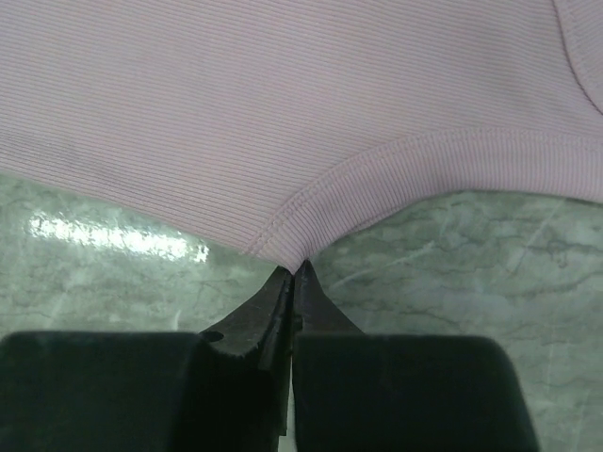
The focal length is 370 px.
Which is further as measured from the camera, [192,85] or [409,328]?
[409,328]

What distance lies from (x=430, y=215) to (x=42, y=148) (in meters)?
0.151

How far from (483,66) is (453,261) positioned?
0.077 metres

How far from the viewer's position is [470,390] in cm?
3.1

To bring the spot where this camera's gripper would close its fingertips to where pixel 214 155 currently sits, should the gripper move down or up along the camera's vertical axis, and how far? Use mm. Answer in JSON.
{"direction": "up", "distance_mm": 44}

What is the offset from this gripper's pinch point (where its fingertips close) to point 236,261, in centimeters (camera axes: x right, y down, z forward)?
(-2.4, -0.3, 0.2)

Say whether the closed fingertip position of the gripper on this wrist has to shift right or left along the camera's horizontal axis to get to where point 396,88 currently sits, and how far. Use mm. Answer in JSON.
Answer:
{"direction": "right", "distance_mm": 39}

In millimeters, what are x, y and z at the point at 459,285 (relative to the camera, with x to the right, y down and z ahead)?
(63, 26, 156)

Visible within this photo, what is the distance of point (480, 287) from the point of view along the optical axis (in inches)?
6.17

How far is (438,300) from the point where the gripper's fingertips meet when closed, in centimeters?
6.2

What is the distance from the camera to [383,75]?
0.459ft

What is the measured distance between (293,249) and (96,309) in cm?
8.7

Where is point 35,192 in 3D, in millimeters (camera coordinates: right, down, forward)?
(-108, -12, 144)

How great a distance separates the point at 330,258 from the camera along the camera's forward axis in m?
0.152

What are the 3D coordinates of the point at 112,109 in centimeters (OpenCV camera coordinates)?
(-7.4, -4.3, 13.8)

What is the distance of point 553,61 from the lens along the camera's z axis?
14.1cm

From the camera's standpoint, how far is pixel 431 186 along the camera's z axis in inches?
5.74

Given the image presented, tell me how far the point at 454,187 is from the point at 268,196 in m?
0.074

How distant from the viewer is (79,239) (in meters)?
0.148

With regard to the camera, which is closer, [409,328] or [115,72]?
[115,72]

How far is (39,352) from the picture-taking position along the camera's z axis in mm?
33

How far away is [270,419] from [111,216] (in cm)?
11.2

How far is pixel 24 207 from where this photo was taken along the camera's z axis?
14.5 centimetres

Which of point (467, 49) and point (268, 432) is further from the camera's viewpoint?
point (467, 49)
